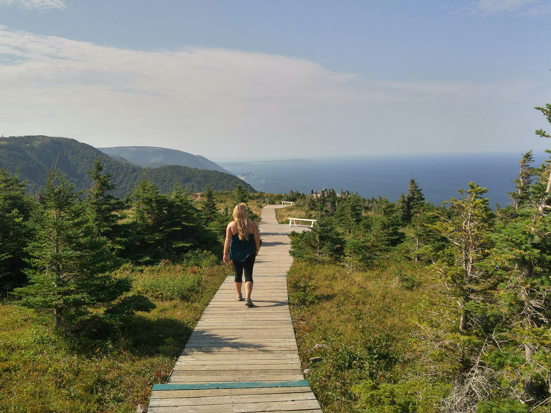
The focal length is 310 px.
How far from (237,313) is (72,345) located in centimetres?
362

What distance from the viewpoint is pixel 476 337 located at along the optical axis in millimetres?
5228

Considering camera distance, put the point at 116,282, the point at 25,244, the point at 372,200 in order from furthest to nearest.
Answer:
1. the point at 372,200
2. the point at 25,244
3. the point at 116,282

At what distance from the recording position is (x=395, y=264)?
15888mm

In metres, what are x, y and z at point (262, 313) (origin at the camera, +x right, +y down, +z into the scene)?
(-0.37, 2.69, 7.80)

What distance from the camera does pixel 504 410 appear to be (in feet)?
14.1

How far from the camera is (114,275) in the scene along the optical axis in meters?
11.3

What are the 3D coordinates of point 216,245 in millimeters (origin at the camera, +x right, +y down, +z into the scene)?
(-3217, 2119, 16483)

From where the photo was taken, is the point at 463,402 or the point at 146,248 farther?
the point at 146,248

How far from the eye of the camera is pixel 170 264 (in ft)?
42.1

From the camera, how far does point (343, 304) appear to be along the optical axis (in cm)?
902

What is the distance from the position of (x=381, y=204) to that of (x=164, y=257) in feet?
95.2

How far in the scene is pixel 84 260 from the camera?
19.8 feet

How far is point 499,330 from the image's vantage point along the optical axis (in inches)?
211

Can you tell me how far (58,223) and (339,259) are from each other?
1102 centimetres

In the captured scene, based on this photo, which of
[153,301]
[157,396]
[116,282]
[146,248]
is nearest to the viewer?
[157,396]

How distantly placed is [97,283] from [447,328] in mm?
6493

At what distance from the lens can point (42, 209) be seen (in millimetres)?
9805

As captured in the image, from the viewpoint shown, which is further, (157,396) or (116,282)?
(116,282)

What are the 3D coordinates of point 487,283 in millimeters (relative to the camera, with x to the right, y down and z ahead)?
(3475, 1287, 5534)

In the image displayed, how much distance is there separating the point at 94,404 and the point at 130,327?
249cm

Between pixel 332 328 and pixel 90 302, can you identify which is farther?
pixel 332 328

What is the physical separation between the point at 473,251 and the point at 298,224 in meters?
21.3
